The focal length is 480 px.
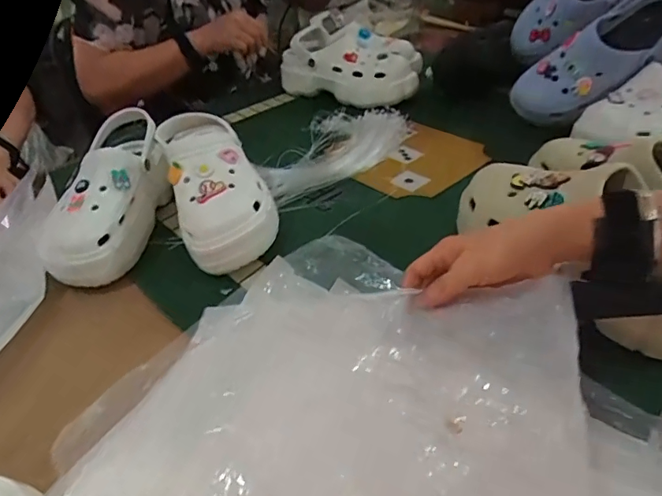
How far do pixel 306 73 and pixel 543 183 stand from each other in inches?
23.63

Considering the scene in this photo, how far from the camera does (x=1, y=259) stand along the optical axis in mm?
567

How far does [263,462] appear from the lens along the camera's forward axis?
0.26 meters

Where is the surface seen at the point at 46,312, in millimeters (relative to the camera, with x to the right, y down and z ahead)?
(-328, 74, 547)

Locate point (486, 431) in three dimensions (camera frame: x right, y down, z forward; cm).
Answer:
(9.3, 11.0, 28.4)

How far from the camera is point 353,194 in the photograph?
2.189 feet

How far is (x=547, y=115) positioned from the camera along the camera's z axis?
77.0 cm

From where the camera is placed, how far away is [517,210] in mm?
478

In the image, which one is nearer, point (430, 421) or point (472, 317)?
point (430, 421)

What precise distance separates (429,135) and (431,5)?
109.1cm

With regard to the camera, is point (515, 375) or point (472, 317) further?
point (472, 317)

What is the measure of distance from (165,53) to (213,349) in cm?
78.0

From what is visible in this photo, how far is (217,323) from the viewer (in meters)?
0.43

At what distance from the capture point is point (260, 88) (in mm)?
1145

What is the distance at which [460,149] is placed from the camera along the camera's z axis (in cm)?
76.8

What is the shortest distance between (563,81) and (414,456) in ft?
2.21

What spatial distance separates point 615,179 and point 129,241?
0.53 m

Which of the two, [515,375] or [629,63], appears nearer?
[515,375]

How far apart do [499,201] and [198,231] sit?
321mm

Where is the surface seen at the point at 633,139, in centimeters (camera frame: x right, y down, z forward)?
(42.0, -15.0, 66.0)

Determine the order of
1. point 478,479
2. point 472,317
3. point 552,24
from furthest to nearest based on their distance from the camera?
1. point 552,24
2. point 472,317
3. point 478,479

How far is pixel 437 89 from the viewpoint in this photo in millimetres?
956

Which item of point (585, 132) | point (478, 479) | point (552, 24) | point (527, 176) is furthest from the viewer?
point (552, 24)
